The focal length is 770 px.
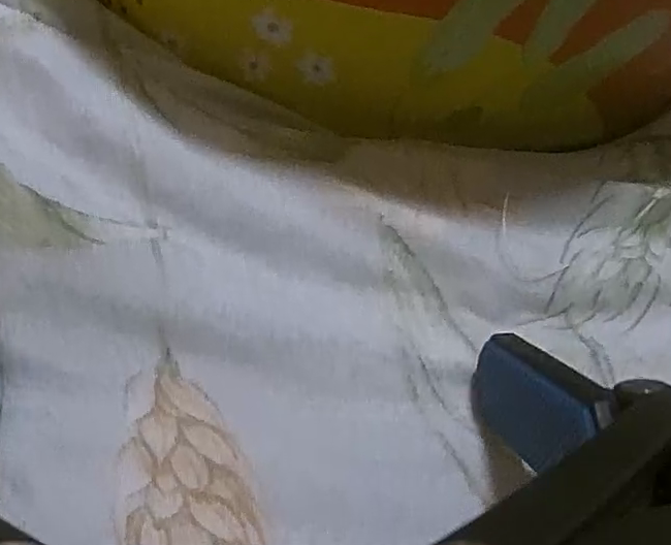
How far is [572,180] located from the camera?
197 mm

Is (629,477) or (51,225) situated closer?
(629,477)

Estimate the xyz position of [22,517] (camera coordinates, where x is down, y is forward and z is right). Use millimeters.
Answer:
(45, 124, -54)

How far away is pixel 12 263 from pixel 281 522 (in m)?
0.076

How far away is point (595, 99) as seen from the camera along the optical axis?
19.6cm

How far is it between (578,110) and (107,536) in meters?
0.156

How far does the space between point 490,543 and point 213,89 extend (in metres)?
0.150

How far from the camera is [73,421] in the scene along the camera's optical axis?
137mm

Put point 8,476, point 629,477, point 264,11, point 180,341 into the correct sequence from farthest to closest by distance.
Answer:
point 264,11 → point 180,341 → point 8,476 → point 629,477

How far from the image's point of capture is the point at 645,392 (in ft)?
0.334

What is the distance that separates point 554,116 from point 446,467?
0.328 feet

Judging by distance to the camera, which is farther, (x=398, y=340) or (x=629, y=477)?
(x=398, y=340)

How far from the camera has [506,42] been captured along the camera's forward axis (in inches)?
6.81

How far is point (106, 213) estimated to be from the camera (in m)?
0.162

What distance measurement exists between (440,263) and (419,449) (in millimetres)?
46

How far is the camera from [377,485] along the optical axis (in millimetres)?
141

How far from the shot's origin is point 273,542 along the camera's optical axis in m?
0.131

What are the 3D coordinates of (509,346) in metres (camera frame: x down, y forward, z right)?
(0.014, 0.141, 0.033)

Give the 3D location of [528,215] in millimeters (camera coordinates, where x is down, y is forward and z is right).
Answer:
(-13, 186, 48)

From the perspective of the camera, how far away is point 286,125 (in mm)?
190

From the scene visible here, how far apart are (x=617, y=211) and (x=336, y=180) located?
0.247 ft

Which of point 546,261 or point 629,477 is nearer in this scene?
point 629,477

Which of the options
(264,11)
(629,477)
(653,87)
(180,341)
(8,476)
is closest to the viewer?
(629,477)
